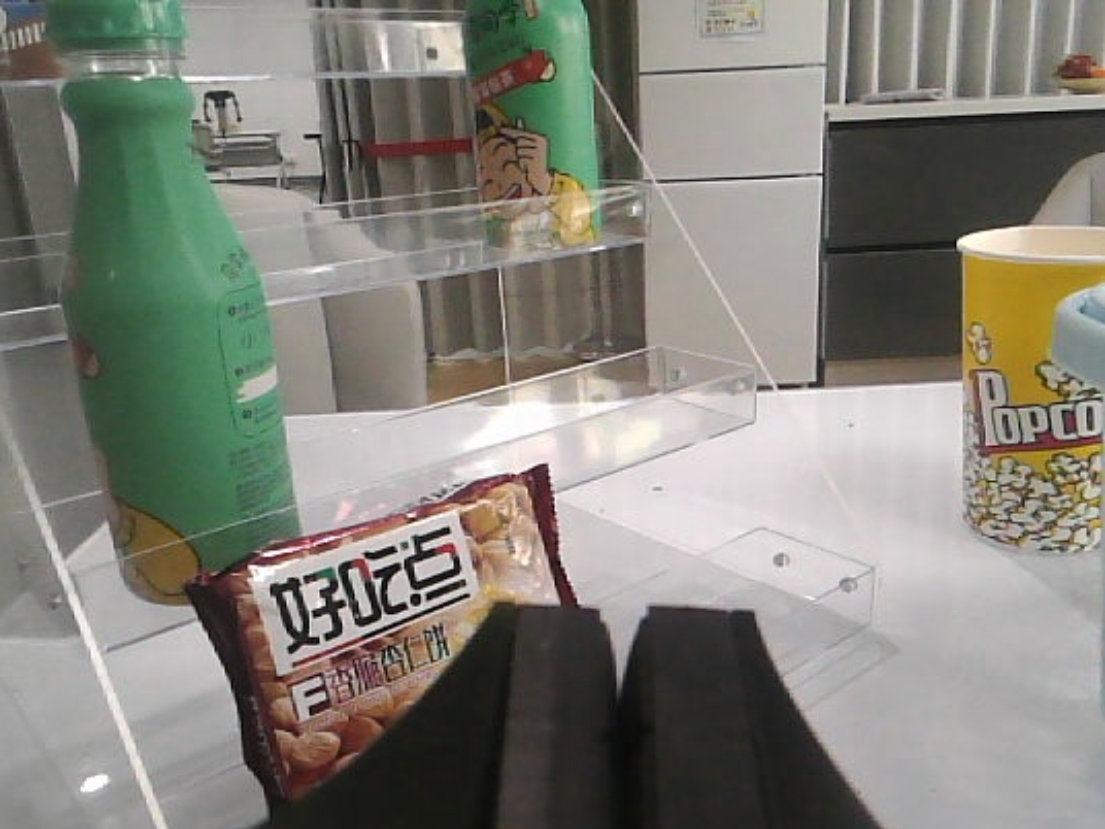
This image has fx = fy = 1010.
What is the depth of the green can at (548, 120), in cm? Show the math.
Real size ≈ 6.2 cm
Edges: (477, 126), (594, 117)
Apparent size = √((594 − 477)² + (126 − 117)²) = 117 px
Depth = focal length × real size ÷ apparent size = 1010 × 6.2 ÷ 117 = 53.5 cm
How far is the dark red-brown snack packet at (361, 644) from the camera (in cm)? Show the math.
Real size ≈ 13.2 cm
Edges: (234, 689), (563, 575)
Apparent size = √((563 − 234)² + (689 − 575)²) = 348 px
Depth = focal length × real size ÷ apparent size = 1010 × 13.2 ÷ 348 = 38.3 cm
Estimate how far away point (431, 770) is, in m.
0.08
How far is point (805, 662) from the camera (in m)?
0.50
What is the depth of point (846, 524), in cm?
65.9
